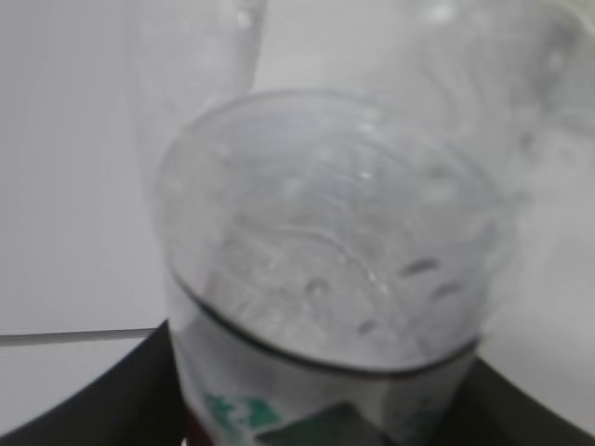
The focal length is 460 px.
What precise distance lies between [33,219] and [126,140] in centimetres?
8.2

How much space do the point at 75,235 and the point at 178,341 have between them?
0.844 ft

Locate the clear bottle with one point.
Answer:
(326, 269)

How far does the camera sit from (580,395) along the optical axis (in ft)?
0.602

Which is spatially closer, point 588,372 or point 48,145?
point 588,372

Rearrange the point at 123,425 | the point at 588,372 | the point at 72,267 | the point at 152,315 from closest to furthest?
the point at 123,425 < the point at 588,372 < the point at 72,267 < the point at 152,315

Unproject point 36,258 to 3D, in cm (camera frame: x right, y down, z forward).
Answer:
(-17.4, 3.4, 30.7)

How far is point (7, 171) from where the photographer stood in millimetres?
288

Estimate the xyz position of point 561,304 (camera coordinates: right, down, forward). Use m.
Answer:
(0.116, 0.043, 0.203)

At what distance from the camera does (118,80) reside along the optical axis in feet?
1.068

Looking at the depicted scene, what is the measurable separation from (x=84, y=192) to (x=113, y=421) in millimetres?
282

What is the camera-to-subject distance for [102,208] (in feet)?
1.087

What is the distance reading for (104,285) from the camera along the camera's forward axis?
0.341m

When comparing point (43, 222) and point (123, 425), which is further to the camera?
point (43, 222)

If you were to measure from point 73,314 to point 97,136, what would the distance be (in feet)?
0.421

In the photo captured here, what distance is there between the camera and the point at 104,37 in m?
0.316

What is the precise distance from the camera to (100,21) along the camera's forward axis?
312 millimetres

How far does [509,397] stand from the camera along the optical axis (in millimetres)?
80
